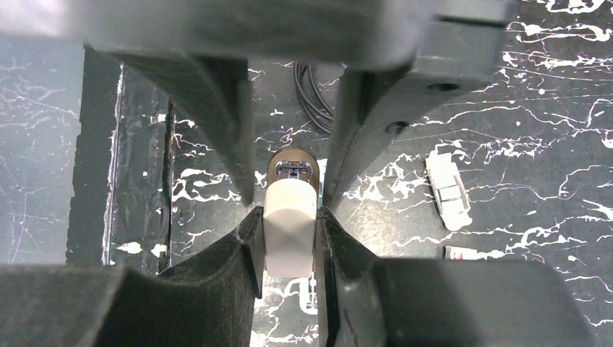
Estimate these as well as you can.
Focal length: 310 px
In this image, the depth of the staples at 448,192 is roughly 34.3 cm.
Comparing the stapler at 289,231 and the spot at pixel 256,88, the more distant object is the spot at pixel 256,88.
Looking at the spot at pixel 223,266 and the spot at pixel 65,96, the one further back is the spot at pixel 65,96.
Ranking the spot at pixel 416,327 and the spot at pixel 262,97 by depth, the farther comes out as the spot at pixel 262,97.
